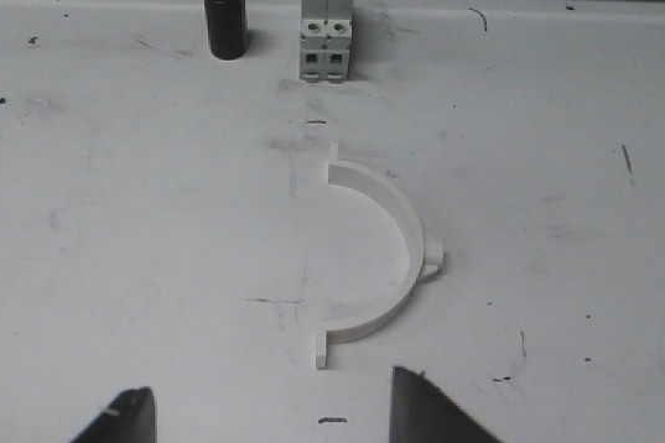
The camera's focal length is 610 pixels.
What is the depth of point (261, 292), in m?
0.37
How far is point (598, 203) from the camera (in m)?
0.40
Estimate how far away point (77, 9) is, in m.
0.51
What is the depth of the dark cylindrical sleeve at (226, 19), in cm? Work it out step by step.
Actual span ~ 2.9 cm
Endpoints: (206, 21), (245, 18)
Span in pixels = sqrt((245 - 206)**2 + (21 - 18)**2) = 39 px
Depth = focal length * actual span / span in pixels = 610 * 2.9 / 39 = 45.4 cm
